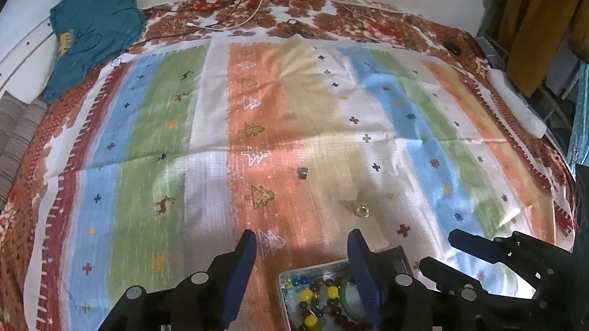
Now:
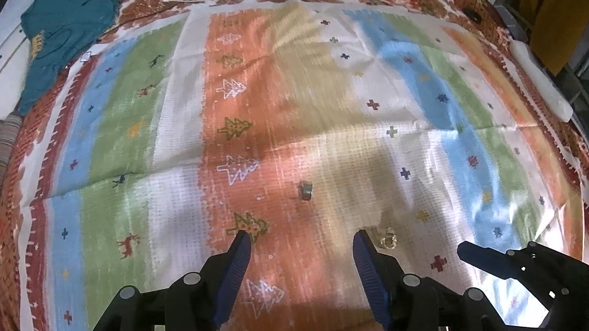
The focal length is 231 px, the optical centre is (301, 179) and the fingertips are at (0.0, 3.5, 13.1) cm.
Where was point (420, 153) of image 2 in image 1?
[388, 153]
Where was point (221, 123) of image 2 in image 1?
[242, 125]
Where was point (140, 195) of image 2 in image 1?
[179, 167]
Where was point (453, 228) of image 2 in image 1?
[414, 206]
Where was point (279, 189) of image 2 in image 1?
[283, 172]
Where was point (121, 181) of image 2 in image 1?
[162, 157]
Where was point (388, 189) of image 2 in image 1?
[362, 176]
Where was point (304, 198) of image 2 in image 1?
[301, 178]
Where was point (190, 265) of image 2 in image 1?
[215, 217]
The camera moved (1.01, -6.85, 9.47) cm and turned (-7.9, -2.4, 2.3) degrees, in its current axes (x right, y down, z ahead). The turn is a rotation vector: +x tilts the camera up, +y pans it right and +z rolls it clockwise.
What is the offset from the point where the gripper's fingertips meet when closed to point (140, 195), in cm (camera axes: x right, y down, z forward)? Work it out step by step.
Same point in image 1: (179, 167)
Lens distortion: too large to triangulate
Depth: about 20.8 cm
Right of the camera: about -17.6 cm
Down from the camera: about 1.8 cm
From the fingertips = (right, down, depth) - fingertips = (-17.6, 1.8, 20.8) - (0.0, 3.5, 13.1) = (-17.6, -1.7, 7.7) cm
Would the fingertips close on that exact spot? no
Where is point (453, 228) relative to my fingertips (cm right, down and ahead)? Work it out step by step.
Same point in image 1: (414, 206)
Lens distortion: too large to triangulate
Depth: about 23.1 cm
Right of the camera: about 18.3 cm
Down from the camera: about 5.9 cm
From the fingertips = (right, down, depth) - fingertips = (18.3, 5.9, 23.1) - (0.0, 3.5, 13.1) = (18.3, 2.4, 10.0) cm
Would the fingertips close on that exact spot? no
